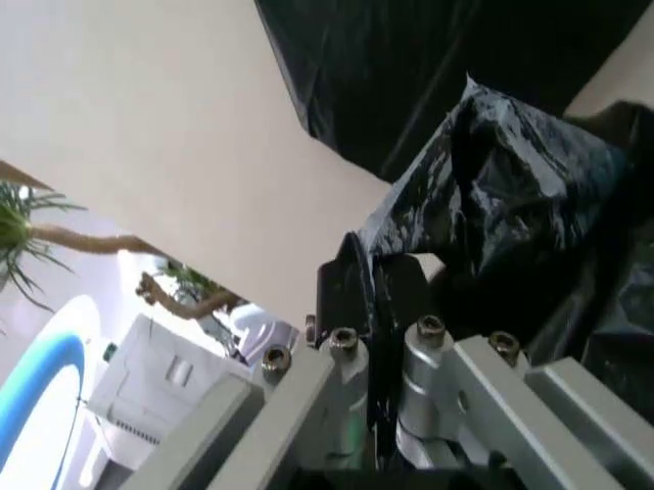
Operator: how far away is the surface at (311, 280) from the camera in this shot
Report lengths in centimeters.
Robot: 62.1 cm
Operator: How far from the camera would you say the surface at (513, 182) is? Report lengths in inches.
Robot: 4.7 in
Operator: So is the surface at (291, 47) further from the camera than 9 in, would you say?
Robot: yes
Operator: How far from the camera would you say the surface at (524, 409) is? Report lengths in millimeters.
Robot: 63 mm
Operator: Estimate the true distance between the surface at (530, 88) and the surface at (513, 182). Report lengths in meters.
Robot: 0.248 m
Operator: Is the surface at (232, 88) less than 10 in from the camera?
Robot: no
